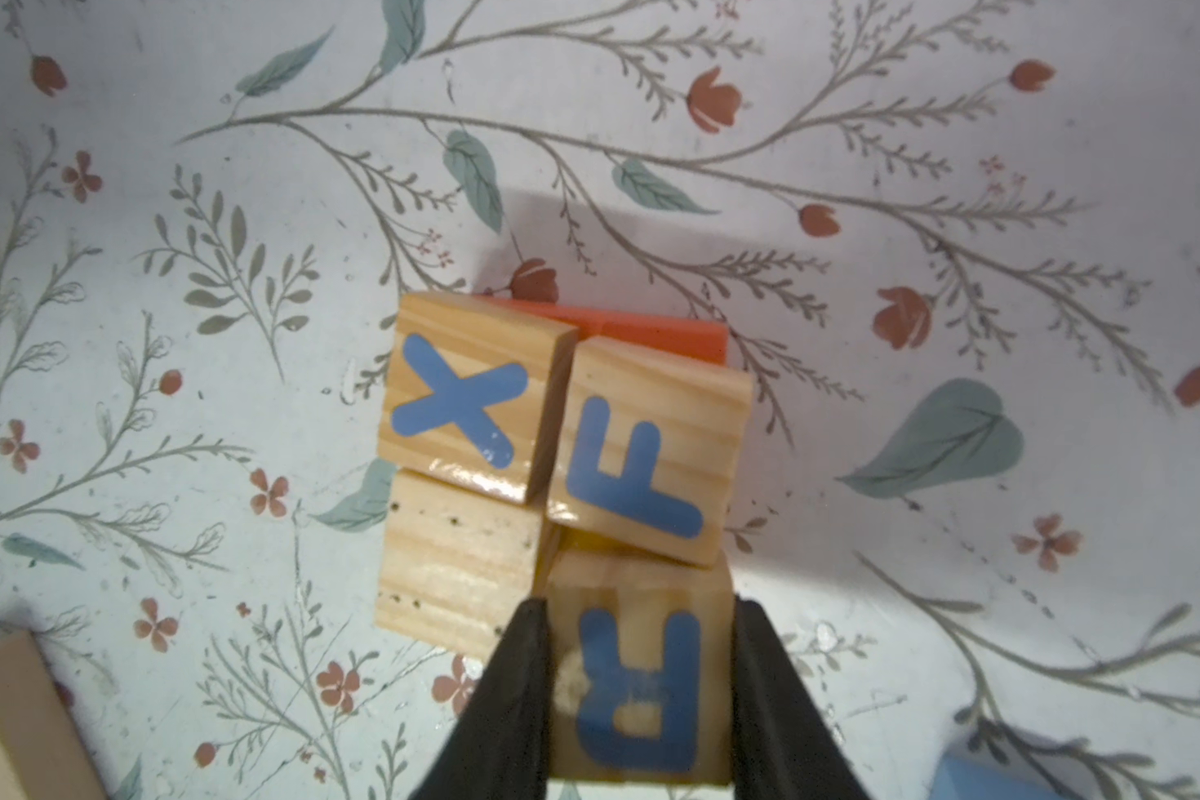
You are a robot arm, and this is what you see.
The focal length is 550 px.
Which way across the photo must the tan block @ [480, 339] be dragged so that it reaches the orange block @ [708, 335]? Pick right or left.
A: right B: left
A: right
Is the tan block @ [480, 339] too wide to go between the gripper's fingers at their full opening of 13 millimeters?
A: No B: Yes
B: Yes
